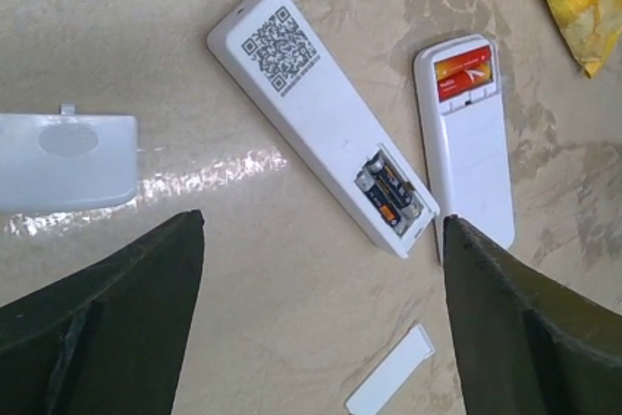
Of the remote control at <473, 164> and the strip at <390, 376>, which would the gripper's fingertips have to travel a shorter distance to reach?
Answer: the remote control
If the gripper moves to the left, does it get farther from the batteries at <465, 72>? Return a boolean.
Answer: true
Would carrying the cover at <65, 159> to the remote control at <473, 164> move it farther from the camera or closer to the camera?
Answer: farther
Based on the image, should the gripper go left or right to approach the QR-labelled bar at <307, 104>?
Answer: left
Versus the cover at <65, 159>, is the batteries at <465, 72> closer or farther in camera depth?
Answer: farther
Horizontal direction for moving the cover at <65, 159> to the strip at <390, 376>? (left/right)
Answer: right
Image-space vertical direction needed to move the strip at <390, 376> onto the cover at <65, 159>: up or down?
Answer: up
